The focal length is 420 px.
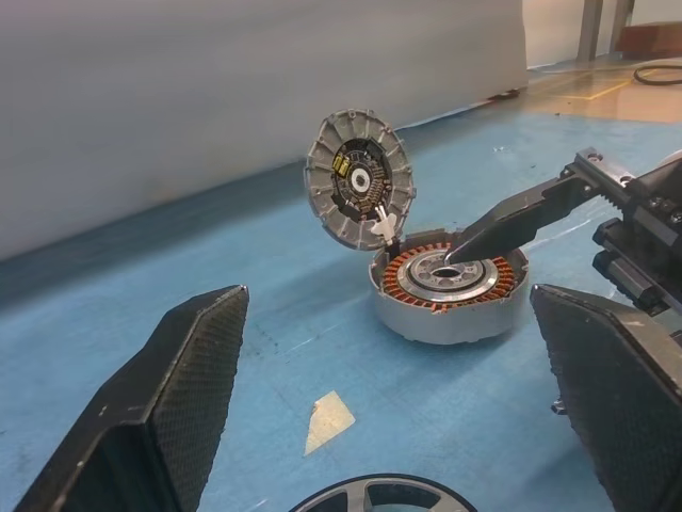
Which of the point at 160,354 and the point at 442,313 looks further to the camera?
the point at 442,313

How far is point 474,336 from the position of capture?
0.231 metres

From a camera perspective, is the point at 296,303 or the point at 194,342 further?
the point at 296,303

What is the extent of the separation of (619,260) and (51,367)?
0.357 metres

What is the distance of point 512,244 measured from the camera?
206 millimetres

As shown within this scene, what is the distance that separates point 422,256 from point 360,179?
6.5 cm

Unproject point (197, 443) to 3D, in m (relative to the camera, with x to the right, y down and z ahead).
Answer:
(-0.026, 0.032, 0.074)

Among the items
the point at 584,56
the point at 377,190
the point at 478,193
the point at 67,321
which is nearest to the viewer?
the point at 377,190

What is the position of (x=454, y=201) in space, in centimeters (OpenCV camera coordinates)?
(11.3, -6.1, 42.2)

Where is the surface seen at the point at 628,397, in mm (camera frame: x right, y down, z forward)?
(47, 22, 68)

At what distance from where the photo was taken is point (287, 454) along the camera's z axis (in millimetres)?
201

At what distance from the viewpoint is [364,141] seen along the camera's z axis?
0.900 ft

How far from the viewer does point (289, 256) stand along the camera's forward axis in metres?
0.375

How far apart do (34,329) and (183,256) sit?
5.37 inches

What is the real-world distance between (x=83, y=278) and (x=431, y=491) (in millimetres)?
394

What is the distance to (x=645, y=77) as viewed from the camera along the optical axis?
753mm

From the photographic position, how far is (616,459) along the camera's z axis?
7.2 cm

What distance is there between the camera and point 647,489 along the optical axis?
2.54 inches

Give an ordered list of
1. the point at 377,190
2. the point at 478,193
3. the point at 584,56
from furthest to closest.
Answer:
the point at 584,56 > the point at 478,193 > the point at 377,190

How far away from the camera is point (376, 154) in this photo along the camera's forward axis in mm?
280

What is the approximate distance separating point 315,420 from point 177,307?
0.152 m

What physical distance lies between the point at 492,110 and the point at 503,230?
618 mm

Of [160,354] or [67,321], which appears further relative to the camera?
[67,321]
